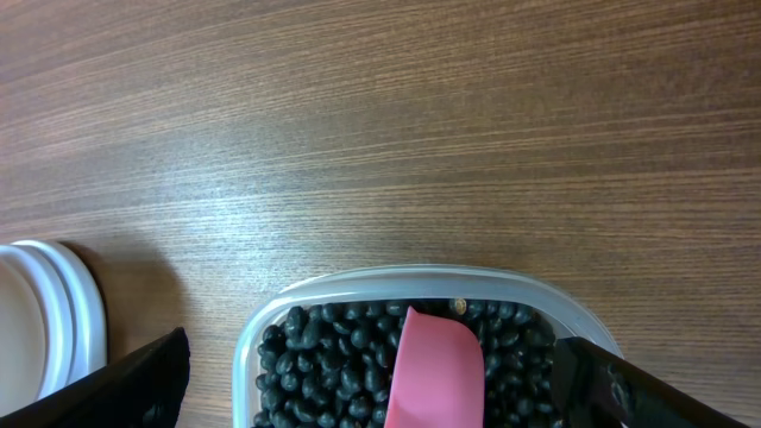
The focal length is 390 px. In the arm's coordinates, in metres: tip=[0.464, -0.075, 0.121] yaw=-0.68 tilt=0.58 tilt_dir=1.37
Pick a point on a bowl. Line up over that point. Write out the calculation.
Bowl: pixel (413, 281)
Spot straight below the gripper: (425, 310)
Error right in the image ≈ -0.003 m
Error up in the image ≈ 0.013 m
Image right, in the arm's axes = (cos(yaw), sin(yaw)) = (cos(-0.68), sin(-0.68)) = (0.778, -0.629)
Image up, in the arm's axes = (-sin(yaw), cos(yaw)) = (0.629, 0.778)
Move = error right · image right + error up · image up = -0.003 · (0.778, -0.629) + 0.013 · (0.629, 0.778) = (0.006, 0.012) m
Goal = tip + move = (0.464, -0.075) + (0.006, 0.012) = (0.470, -0.063) m
Length of the move = √(0.006² + 0.012²) = 0.013 m
Lined up before moving (within 0.02 m)? 0.013 < 0.02, so yes
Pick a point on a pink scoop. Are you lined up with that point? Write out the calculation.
Pink scoop: pixel (436, 384)
Spot straight below the gripper: (425, 310)
Error right in the image ≈ 0.008 m
Error up in the image ≈ -0.024 m
Image right, in the arm's axes = (cos(yaw), sin(yaw)) = (cos(-0.68), sin(-0.68)) = (0.778, -0.629)
Image up, in the arm's axes = (-sin(yaw), cos(yaw)) = (0.629, 0.778)
Move = error right · image right + error up · image up = 0.008 · (0.778, -0.629) + (-0.024) · (0.629, 0.778) = (-0.009, -0.024) m
Goal = tip + move = (0.464, -0.075) + (-0.009, -0.024) = (0.455, -0.099) m
Length of the move = √((-0.009)² + (-0.024)²) = 0.026 m
Lined up (within 0.02 m)? 0.026 ≥ 0.02, so no
